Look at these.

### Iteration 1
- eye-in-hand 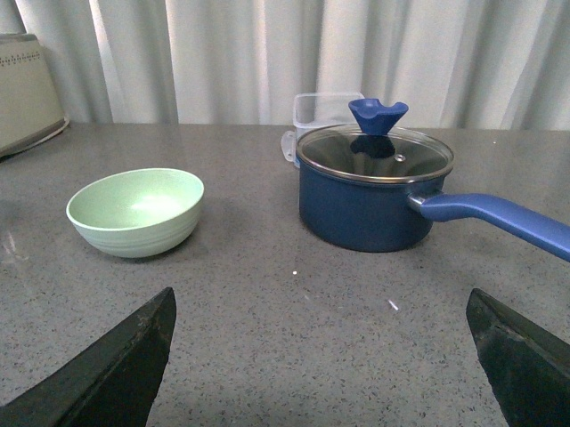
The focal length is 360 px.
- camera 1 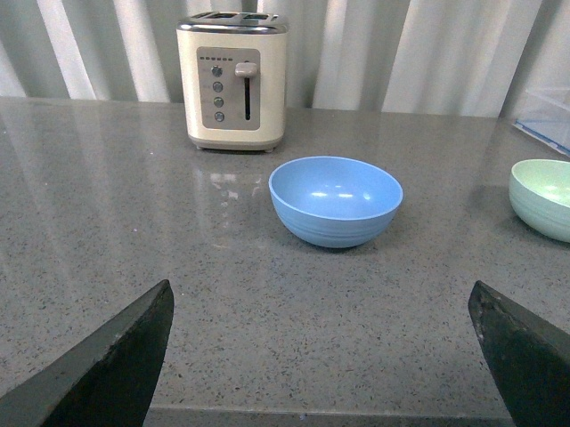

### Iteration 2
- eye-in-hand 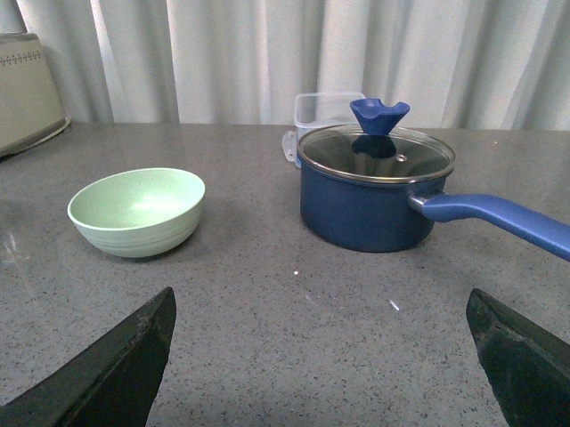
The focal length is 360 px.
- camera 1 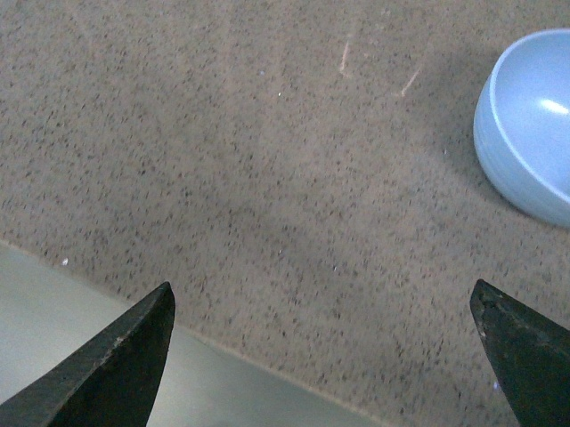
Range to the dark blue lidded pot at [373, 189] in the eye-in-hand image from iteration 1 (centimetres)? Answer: 33.5 centimetres
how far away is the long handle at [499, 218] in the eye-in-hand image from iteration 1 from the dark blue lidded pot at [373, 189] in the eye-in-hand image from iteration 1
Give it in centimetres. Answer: 10.8 centimetres
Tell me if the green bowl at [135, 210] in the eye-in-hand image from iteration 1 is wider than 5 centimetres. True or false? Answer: True
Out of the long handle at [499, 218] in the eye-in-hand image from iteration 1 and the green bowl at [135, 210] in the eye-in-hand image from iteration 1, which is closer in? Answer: The long handle
